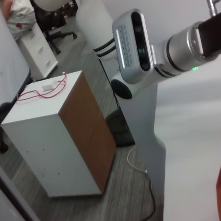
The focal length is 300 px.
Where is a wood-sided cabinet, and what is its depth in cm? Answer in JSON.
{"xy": [68, 135], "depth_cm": 120.0}
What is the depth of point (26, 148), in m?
1.341
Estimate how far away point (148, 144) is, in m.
0.990
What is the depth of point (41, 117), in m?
1.181
